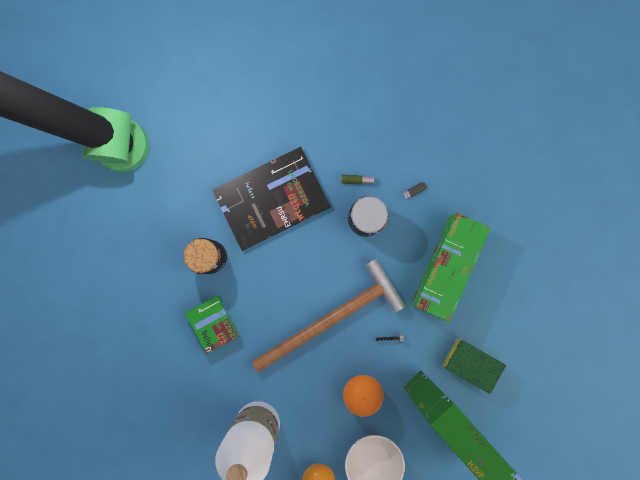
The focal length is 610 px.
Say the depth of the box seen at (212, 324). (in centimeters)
118 cm

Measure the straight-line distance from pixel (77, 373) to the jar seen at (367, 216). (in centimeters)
65 cm

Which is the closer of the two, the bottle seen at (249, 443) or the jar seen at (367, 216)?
the bottle

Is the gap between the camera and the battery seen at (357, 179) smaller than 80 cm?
no

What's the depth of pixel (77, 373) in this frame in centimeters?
120 cm

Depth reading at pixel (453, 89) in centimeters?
123 cm

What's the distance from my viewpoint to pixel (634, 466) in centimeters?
120 cm

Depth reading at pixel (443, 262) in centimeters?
115 cm

